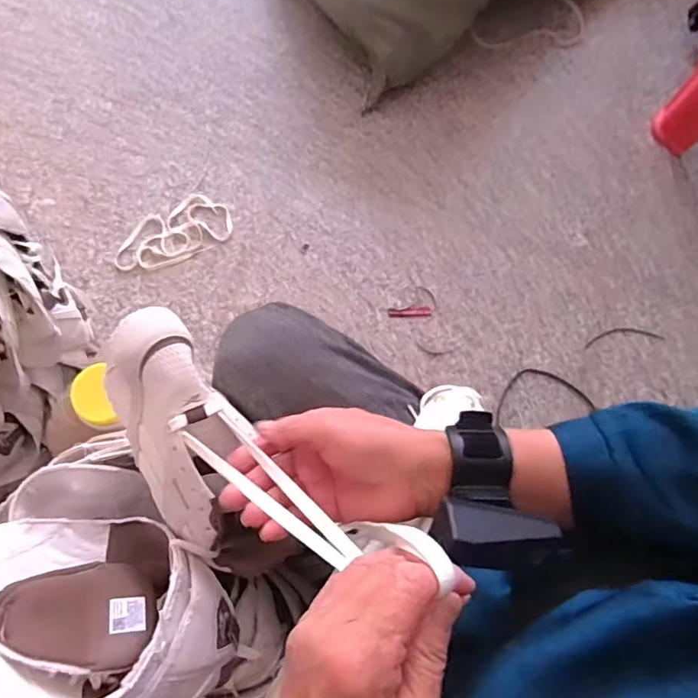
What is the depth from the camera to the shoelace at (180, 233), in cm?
96.8
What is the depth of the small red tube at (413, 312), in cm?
93.0
